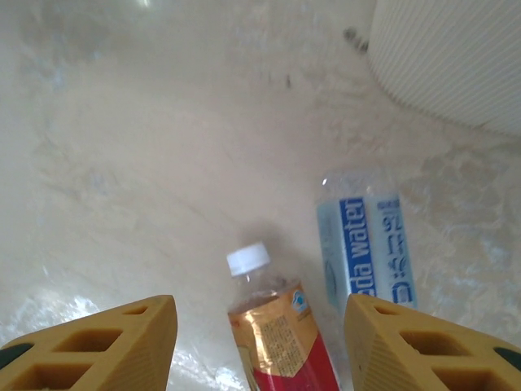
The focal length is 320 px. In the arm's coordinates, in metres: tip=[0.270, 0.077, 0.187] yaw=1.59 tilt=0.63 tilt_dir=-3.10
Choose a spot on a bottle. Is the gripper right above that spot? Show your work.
Bottle: pixel (282, 353)
Spot straight below the gripper: (265, 269)
Gap right in the picture ≈ 0.011 m
Gap up in the picture ≈ -0.048 m
Picture right, in the arm's axes = (cos(yaw), sin(yaw)) = (cos(1.59), sin(1.59)) = (-0.019, 1.000)
Picture up, in the arm's axes = (-sin(yaw), cos(yaw)) = (-1.000, -0.019)
Move = gap right · picture right + gap up · picture up = 0.011 · (-0.019, 1.000) + (-0.048) · (-1.000, -0.019) = (0.048, 0.012) m
New position = tip + move = (0.270, 0.077) + (0.048, 0.012) = (0.318, 0.089) m
Length of the move = √(0.048² + 0.012²) = 0.049 m
Lined up (within 0.02 m)? 0.049 ≥ 0.02, so no
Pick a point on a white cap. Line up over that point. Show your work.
White cap: pixel (252, 257)
Spot straight below the gripper: (265, 269)
Gap right in the picture ≈ -0.009 m
Gap up in the picture ≈ 0.012 m
Picture right, in the arm's axes = (cos(yaw), sin(yaw)) = (cos(1.59), sin(1.59)) = (-0.019, 1.000)
Picture up, in the arm's axes = (-sin(yaw), cos(yaw)) = (-1.000, -0.019)
Move = gap right · picture right + gap up · picture up = -0.009 · (-0.019, 1.000) + 0.012 · (-1.000, -0.019) = (-0.012, -0.009) m
New position = tip + move = (0.270, 0.077) + (-0.012, -0.009) = (0.258, 0.068) m
Length of the move = √((-0.012)² + (-0.009)²) = 0.015 m
Lined up before the move (within 0.02 m)? 0.015 < 0.02, so yes
